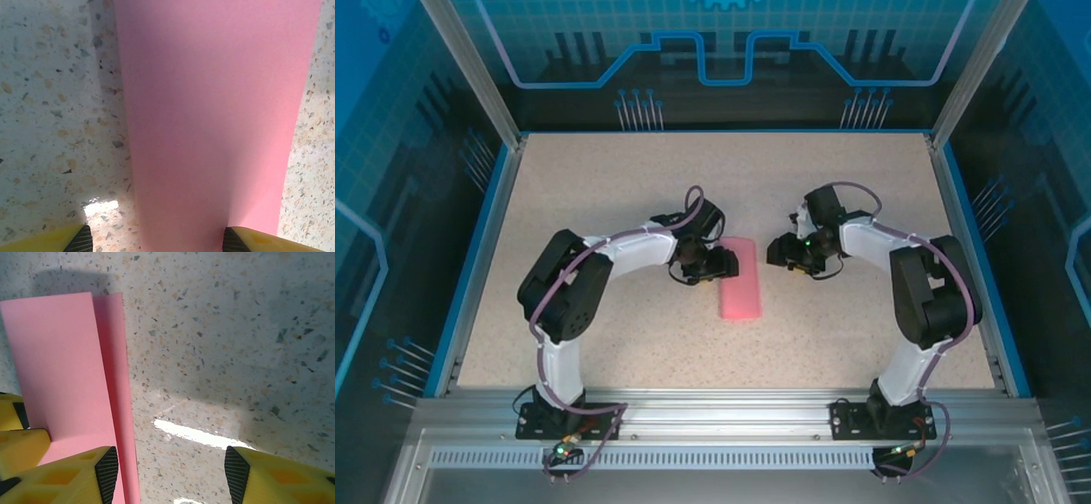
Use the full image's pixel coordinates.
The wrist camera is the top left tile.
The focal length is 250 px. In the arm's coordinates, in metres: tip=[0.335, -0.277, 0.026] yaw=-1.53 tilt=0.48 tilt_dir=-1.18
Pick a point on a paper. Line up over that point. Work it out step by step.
Paper: at (217, 120)
Where the gripper would land: (145, 220)
Offset right in the picture ≈ 0.030 m
Offset up in the picture ≈ 0.040 m
Picture right, in the arm's axes = (cos(yaw), sin(yaw)) = (cos(-1.53), sin(-1.53)) = (0.041, -0.999)
Picture up, in the arm's axes = (-sin(yaw), cos(yaw)) = (0.999, 0.041)
Move = offset right × picture right + offset up × picture up = 0.030 × (0.041, -0.999) + 0.040 × (0.999, 0.041) = (0.041, -0.028) m
Goal = tip + move = (0.335, -0.277) + (0.041, -0.028) = (0.376, -0.305) m
Distance to move = √(0.041² + (-0.028)²) = 0.050 m
Already lined up (within 0.02 m)? 0.050 ≥ 0.02, so no
